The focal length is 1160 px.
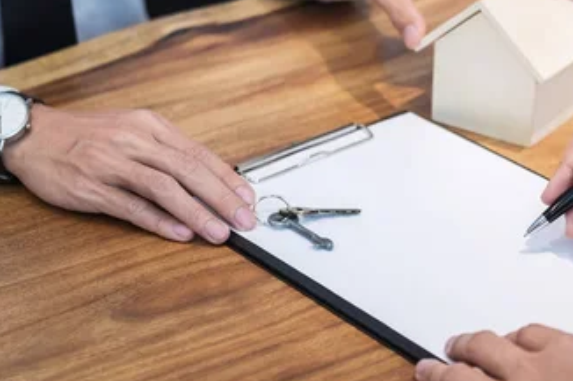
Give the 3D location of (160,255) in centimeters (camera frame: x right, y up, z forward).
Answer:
(-11, -5, 99)

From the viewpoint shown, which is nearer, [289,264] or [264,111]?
[289,264]

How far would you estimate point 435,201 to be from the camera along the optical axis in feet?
3.37

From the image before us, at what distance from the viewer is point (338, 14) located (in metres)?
1.42

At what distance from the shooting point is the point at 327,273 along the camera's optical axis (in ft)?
3.08

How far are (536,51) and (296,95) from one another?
271mm

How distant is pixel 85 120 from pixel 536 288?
1.51ft

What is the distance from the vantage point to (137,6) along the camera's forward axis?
1738 mm

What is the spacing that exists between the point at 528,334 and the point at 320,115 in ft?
1.44

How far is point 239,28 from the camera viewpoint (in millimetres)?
1384

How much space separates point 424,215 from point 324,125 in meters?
0.20

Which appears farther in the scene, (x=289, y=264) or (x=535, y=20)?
(x=535, y=20)

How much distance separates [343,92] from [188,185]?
277 mm

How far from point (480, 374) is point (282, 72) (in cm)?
57

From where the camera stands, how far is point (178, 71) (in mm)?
1291

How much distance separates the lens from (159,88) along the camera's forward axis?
1.26m

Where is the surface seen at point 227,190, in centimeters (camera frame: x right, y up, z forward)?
(-5, 0, 102)

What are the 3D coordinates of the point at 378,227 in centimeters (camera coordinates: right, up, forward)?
(8, -3, 99)

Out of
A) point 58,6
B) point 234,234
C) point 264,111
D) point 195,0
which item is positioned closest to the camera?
point 234,234

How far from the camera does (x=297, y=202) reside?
1029 millimetres

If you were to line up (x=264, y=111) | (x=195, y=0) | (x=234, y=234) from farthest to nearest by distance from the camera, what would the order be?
(x=195, y=0), (x=264, y=111), (x=234, y=234)

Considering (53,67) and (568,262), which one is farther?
(53,67)

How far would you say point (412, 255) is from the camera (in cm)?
95
